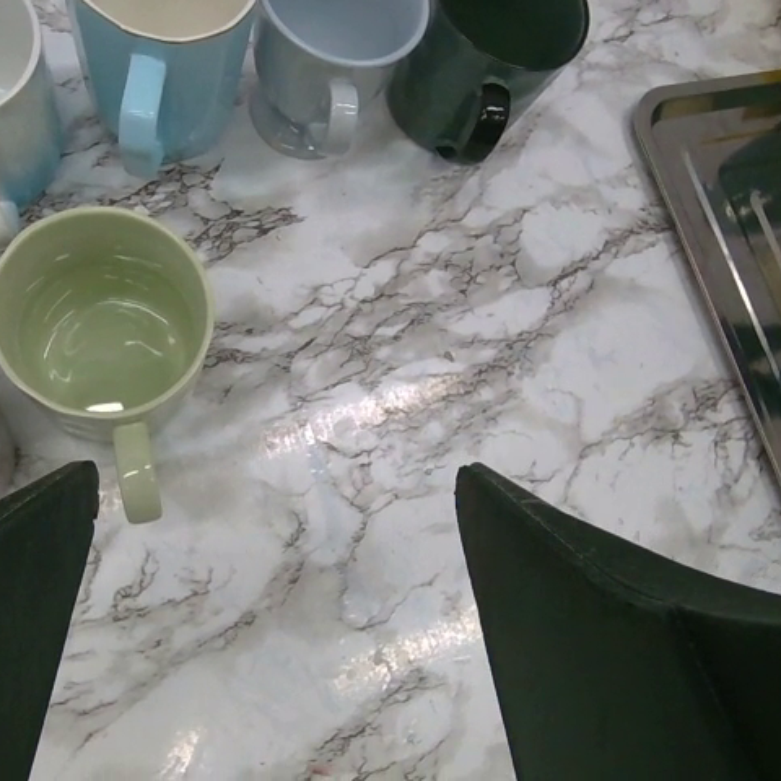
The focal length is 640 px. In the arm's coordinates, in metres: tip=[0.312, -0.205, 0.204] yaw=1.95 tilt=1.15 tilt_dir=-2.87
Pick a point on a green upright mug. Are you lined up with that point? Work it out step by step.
Green upright mug: pixel (103, 318)
Going straight down, the gripper lands at: (208, 528)
Offset right in the image ≈ -0.059 m
Offset up in the image ≈ 0.106 m
Image right, in the arm's axes = (cos(yaw), sin(yaw)) = (cos(1.95), sin(1.95)) = (-0.370, 0.929)
Image up, in the arm's axes = (-sin(yaw), cos(yaw)) = (-0.929, -0.370)
Move = offset right × image right + offset up × image up = -0.059 × (-0.370, 0.929) + 0.106 × (-0.929, -0.370) = (-0.077, -0.094) m
Target = tip + move = (0.312, -0.205) + (-0.077, -0.094) = (0.235, -0.299) m
Length of the move = √((-0.077)² + (-0.094)²) = 0.122 m
Lined up (within 0.02 m)? 0.122 ≥ 0.02, so no
